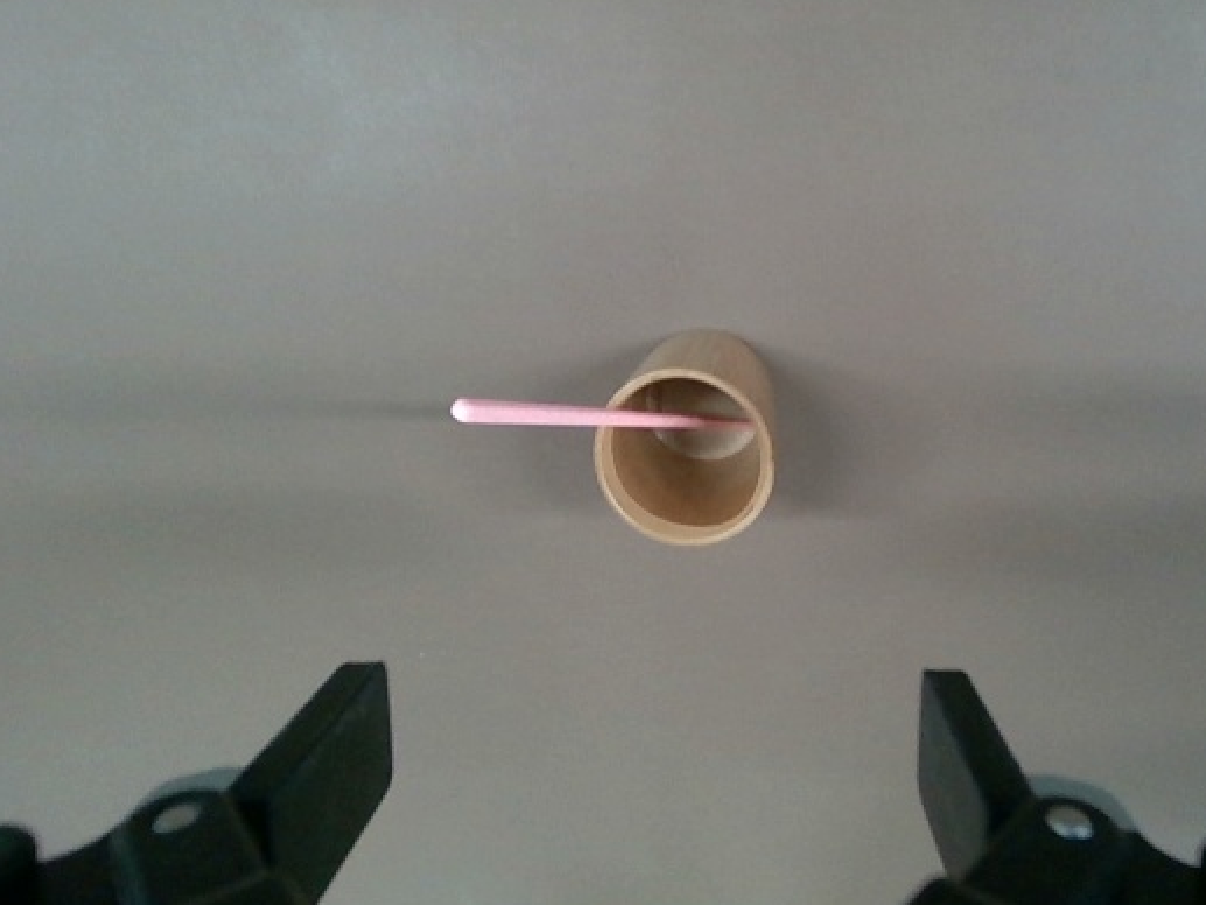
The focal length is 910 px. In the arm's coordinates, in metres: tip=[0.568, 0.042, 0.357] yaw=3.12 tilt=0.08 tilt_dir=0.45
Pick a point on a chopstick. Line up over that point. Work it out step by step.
Chopstick: pixel (605, 414)
Where the gripper would land: (744, 369)
Gap right in the picture ≈ -0.055 m
Gap up in the picture ≈ 0.003 m
Picture right, in the arm's axes = (cos(yaw), sin(yaw)) = (cos(3.12), sin(3.12)) = (-1.000, 0.022)
Picture up, in the arm's axes = (-sin(yaw), cos(yaw)) = (-0.022, -1.000)
Move = gap right × picture right + gap up × picture up = -0.055 × (-1.000, 0.022) + 0.003 × (-0.022, -1.000) = (0.055, -0.004) m
Goal = tip + move = (0.568, 0.042) + (0.055, -0.004) = (0.623, 0.038) m
Length of the move = √(0.055² + (-0.004)²) = 0.055 m
Lined up before moving (within 0.02 m)? 0.055 ≥ 0.02, so no
